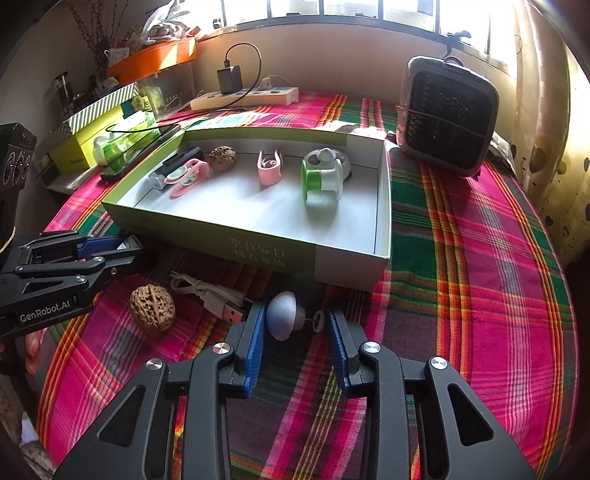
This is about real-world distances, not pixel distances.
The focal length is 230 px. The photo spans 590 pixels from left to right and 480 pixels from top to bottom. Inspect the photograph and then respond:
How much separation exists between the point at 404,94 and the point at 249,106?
0.32 metres

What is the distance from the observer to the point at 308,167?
0.19 metres

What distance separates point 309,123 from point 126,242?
0.29m

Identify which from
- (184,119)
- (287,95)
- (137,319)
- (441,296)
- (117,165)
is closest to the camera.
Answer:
(137,319)

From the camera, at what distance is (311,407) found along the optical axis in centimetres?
9.4

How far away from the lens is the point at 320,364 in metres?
0.11

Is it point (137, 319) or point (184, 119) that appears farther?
point (184, 119)

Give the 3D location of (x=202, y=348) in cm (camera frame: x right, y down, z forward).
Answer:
(-5.2, 5.8, 11.5)

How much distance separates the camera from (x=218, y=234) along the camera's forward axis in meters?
0.13

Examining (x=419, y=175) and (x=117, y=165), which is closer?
(x=419, y=175)

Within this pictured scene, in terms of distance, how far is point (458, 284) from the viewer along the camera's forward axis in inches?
5.13

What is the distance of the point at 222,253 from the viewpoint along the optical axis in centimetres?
14.4

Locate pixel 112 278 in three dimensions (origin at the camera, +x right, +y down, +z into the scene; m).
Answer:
(-0.115, 0.019, 0.110)

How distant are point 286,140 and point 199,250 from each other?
0.14 metres

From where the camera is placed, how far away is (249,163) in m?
0.23

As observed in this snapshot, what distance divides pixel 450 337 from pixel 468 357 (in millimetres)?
19

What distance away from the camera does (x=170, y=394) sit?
0.06 metres

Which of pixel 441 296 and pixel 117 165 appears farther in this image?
pixel 117 165

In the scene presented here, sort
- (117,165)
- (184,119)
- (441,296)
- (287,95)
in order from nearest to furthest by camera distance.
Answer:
(441,296)
(117,165)
(287,95)
(184,119)

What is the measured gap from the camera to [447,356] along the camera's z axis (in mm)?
101

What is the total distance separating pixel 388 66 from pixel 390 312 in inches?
21.32

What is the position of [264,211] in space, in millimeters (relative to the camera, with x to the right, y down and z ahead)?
(-23, -29, 181)

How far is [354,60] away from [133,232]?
55.7 centimetres
